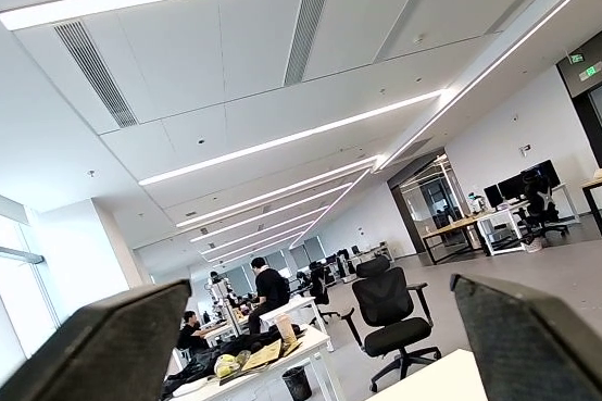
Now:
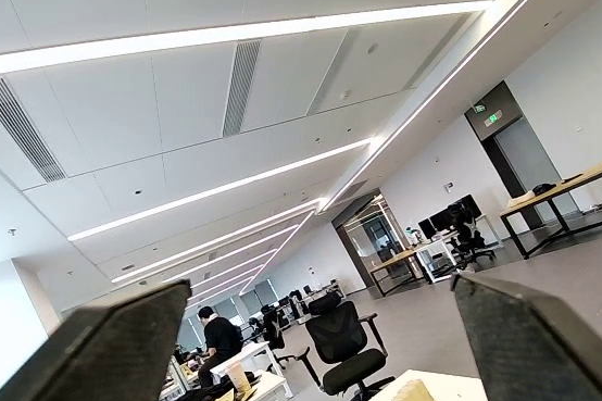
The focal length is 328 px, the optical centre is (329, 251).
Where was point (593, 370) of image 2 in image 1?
on the gripper
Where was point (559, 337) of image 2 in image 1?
on the gripper
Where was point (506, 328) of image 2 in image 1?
on the gripper
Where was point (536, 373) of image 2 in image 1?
on the gripper
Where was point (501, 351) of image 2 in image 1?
on the gripper
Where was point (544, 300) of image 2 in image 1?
on the gripper
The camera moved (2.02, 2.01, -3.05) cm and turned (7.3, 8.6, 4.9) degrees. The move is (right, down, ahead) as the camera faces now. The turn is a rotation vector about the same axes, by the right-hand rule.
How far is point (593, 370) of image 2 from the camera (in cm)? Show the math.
Match in image 1: it moves with the camera, so can't triangulate
Depth by eye: about 5.4 cm
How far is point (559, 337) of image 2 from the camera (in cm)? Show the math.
Match in image 1: it moves with the camera, so can't triangulate
Depth by eye: about 6.0 cm
